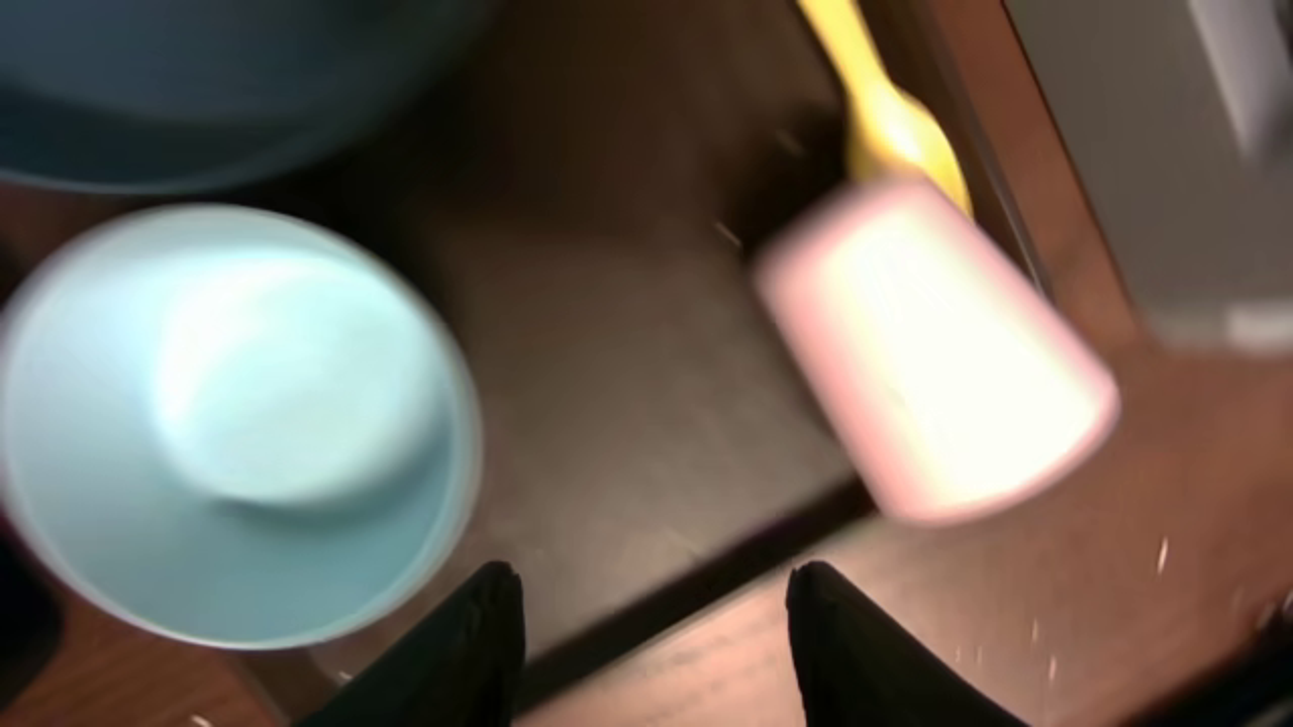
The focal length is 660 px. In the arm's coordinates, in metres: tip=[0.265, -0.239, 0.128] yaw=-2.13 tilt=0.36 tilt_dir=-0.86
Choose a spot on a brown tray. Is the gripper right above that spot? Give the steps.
Brown tray: at (667, 404)
Where the gripper would land: (607, 419)
Gap right in the image ~ 0.021 m
Gap up in the image ~ 0.005 m
Image right, in the arm's axes = (cos(yaw), sin(yaw)) = (cos(-2.13), sin(-2.13)) = (-0.531, -0.848)
Image up, in the arm's axes = (-sin(yaw), cos(yaw)) = (0.848, -0.531)
Move = gap right * image right + gap up * image up = 0.021 * (-0.531, -0.848) + 0.005 * (0.848, -0.531) = (-0.007, -0.020) m
Goal = tip + move = (0.265, -0.239) + (-0.007, -0.020) = (0.258, -0.259) m
Length of the move = sqrt((-0.007)**2 + (-0.020)**2) = 0.021 m
Lined up (within 0.02 m)? 0.021 >= 0.02, so no
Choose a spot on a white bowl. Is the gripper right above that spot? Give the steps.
White bowl: at (231, 423)
Where the gripper would land: (607, 419)
Gap right in the image ~ -0.119 m
Gap up in the image ~ 0.001 m
Image right, in the arm's axes = (cos(yaw), sin(yaw)) = (cos(-2.13), sin(-2.13)) = (-0.531, -0.848)
Image up, in the arm's axes = (-sin(yaw), cos(yaw)) = (0.848, -0.531)
Move = gap right * image right + gap up * image up = -0.119 * (-0.531, -0.848) + 0.001 * (0.848, -0.531) = (0.064, 0.100) m
Goal = tip + move = (0.265, -0.239) + (0.064, 0.100) = (0.329, -0.139) m
Length of the move = sqrt(0.064**2 + 0.100**2) = 0.119 m
Lined up (within 0.02 m)? 0.119 >= 0.02, so no
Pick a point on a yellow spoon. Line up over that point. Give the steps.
Yellow spoon: at (877, 101)
Where the gripper would land: (607, 419)
Gap right in the image ~ 0.086 m
Gap up in the image ~ 0.104 m
Image right, in the arm's axes = (cos(yaw), sin(yaw)) = (cos(-2.13), sin(-2.13)) = (-0.531, -0.848)
Image up, in the arm's axes = (-sin(yaw), cos(yaw)) = (0.848, -0.531)
Move = gap right * image right + gap up * image up = 0.086 * (-0.531, -0.848) + 0.104 * (0.848, -0.531) = (0.043, -0.128) m
Goal = tip + move = (0.265, -0.239) + (0.043, -0.128) = (0.308, -0.367) m
Length of the move = sqrt(0.043**2 + (-0.128)**2) = 0.135 m
Already lined up (within 0.02 m)? 0.135 >= 0.02, so no
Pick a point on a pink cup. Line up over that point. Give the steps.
Pink cup: at (940, 354)
Where the gripper would land: (607, 419)
Gap right in the image ~ 0.085 m
Gap up in the image ~ 0.028 m
Image right, in the arm's axes = (cos(yaw), sin(yaw)) = (cos(-2.13), sin(-2.13)) = (-0.531, -0.848)
Image up, in the arm's axes = (-sin(yaw), cos(yaw)) = (0.848, -0.531)
Move = gap right * image right + gap up * image up = 0.085 * (-0.531, -0.848) + 0.028 * (0.848, -0.531) = (-0.021, -0.087) m
Goal = tip + move = (0.265, -0.239) + (-0.021, -0.087) = (0.244, -0.326) m
Length of the move = sqrt((-0.021)**2 + (-0.087)**2) = 0.089 m
Already lined up (within 0.02 m)? 0.089 >= 0.02, so no
